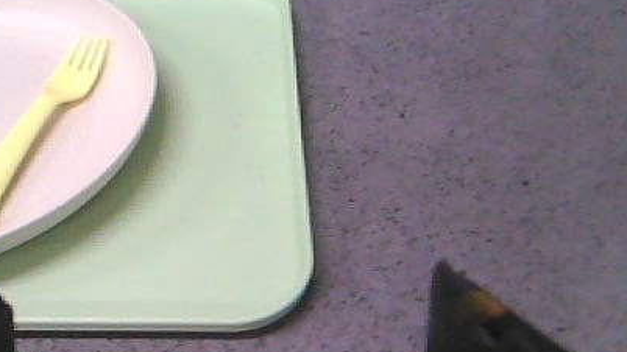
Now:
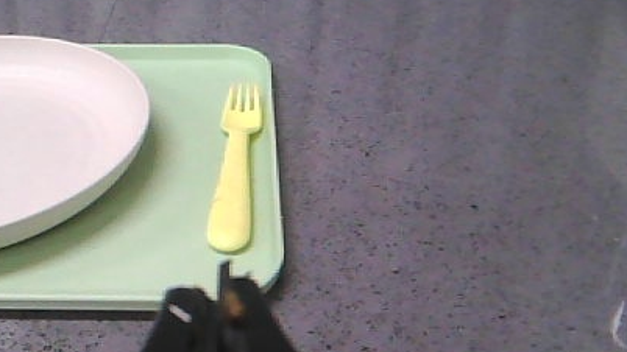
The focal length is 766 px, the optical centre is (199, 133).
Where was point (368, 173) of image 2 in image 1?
[404, 141]
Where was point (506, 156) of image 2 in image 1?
[559, 116]
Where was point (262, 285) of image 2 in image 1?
[292, 301]
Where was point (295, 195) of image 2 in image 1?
[323, 171]
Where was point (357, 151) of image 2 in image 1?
[391, 112]
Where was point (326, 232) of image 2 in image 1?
[359, 220]
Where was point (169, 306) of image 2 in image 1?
on the gripper
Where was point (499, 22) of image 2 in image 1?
out of view
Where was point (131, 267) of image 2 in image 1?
[143, 269]
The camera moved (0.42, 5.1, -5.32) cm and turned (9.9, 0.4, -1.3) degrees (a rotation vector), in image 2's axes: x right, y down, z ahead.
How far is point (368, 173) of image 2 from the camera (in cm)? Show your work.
Match in image 1: (404, 141)
Lens distortion: small
Corrected for the turn = (404, 141) rotated by (-9.9, -0.4, 1.3) degrees = (400, 280)
Parallax in y = 280 − 173 = 107 px
Pixels from centre = 280 − 133 = 147 px
Depth = (focal length × move down − pixels from centre × move ahead) ÷ parallax = (766 × 5.1 − 147 × (-5.32)) ÷ 107 = (3906.6 − (-782.04)) ÷ 107 = 4688.64 ÷ 107 = 43.8 cm
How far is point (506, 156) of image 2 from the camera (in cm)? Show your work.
Match in image 1: (559, 116)
Lens distortion: small
Corrected for the turn = (559, 116) rotated by (-9.9, -0.4, 1.3) degrees = (556, 257)
Parallax in y = 257 − 156 = 101 px
Pixels from centre = 257 − 133 = 124 px
Depth = (focal length × move down − pixels from centre × move ahead) ÷ parallax = (766 × 5.1 − 124 × (-5.32)) ÷ 101 = (3906.6 − (-659.68)) ÷ 101 = 4566.28 ÷ 101 = 45.2 cm
